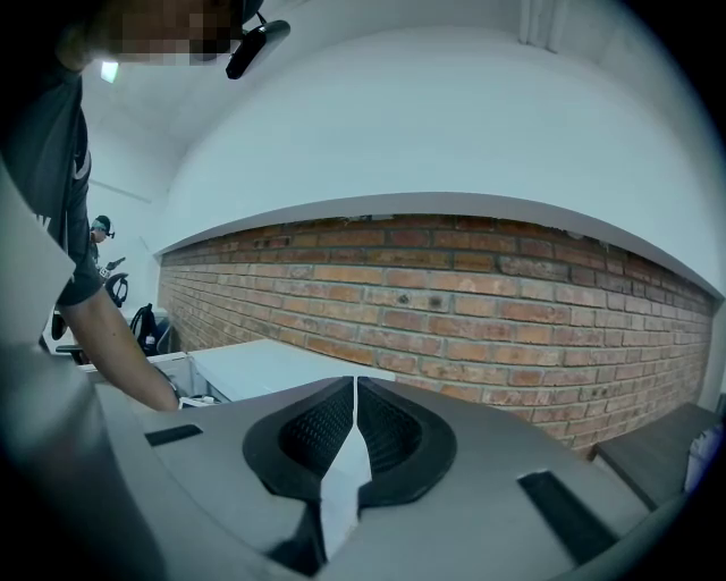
Input: is the camera less than 30 cm away from the spot at x=474, y=211
(yes/no)
Output: no
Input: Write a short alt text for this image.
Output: Fisheye view over a gripper in a room with a partly brick wall, with a person reaching down at the left.
Input: Say the depth of the spot at x=454, y=221. Report lengths in cm. Digits only.
Output: 43.9
Input: Distance of the brick wall at pixel x=453, y=295 from the lens? Report lengths in cm. Digits only.
Output: 42.9
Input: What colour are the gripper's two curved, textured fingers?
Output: The gripper's fingers are black.
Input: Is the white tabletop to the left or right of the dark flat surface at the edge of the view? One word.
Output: Left
